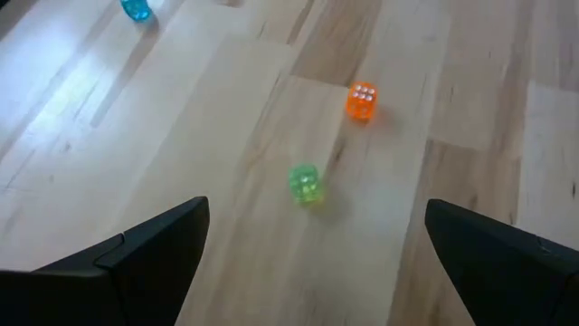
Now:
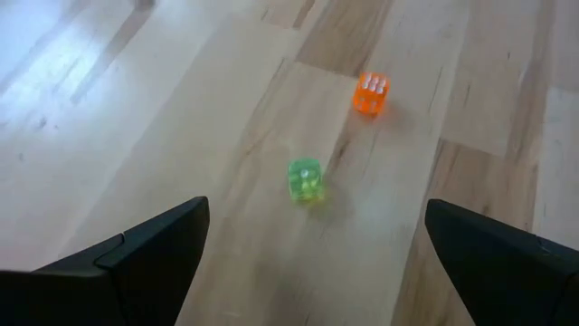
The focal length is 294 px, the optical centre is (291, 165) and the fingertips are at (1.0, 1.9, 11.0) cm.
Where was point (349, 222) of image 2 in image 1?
[348, 222]
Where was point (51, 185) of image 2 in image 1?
[79, 202]
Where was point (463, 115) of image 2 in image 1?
[449, 115]
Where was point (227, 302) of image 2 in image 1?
[239, 300]
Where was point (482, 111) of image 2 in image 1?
[466, 110]
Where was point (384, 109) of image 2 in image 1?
[374, 114]
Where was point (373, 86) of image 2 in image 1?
[362, 94]
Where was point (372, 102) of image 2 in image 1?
[362, 109]
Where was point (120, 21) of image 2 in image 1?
[130, 48]
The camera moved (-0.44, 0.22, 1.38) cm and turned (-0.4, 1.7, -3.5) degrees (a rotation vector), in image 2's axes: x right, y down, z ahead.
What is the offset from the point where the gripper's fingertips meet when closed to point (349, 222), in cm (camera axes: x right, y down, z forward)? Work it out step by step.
Match in image 1: (348, 222)
Lens distortion: small
Corrected for the turn = (348, 222) rotated by (0.4, -1.7, 3.5) degrees = (335, 223)
Parallax in x = 335 - 349 = -14 px
Pixels from centre = 335 - 291 = 44 px
Depth = (focal length × move right - pixels from centre × move ahead) / parallax = (294 × (-0.44) - 44 × 1.38) / (-14) = (-129.36 - 60.72) / (-14) = -190.08 / (-14) = 13.6 cm
Right of the camera = (x - centre x) × depth / focal length = (349 - 291) × 13.6 / 294 = 2.7 cm
Down from the camera = (y - centre y) × depth / focal length = (222 - 165) × 13.6 / 294 = 2.6 cm
Offset = (right, down, depth) - fingertips = (2.7, 2.6, 13.6) - (1.0, 1.9, 11.0) = (1.7, 0.7, 2.6) cm
Between the fingers? no
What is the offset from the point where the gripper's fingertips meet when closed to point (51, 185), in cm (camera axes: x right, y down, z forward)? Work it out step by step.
Match in image 1: (79, 202)
Lens distortion: small
Corrected for the turn = (79, 202) rotated by (0.4, -1.7, 3.5) degrees = (64, 187)
Parallax in x = 64 - 51 = 13 px
Pixels from centre = 64 - 291 = -227 px
Depth = (focal length × move right - pixels from centre × move ahead) / parallax = (294 × (-0.44) - (-227) × 1.38) / 13 = (-129.36 - (-313.26)) / 13 = 183.9 / 13 = 14.1 cm
Right of the camera ≈ -11.7 cm
Down from the camera ≈ 1.0 cm
Offset = (right, down, depth) - fingertips = (-11.7, 1.0, 14.1) - (1.0, 1.9, 11.0) = (-12.7, -0.9, 3.1) cm
Between the fingers? no
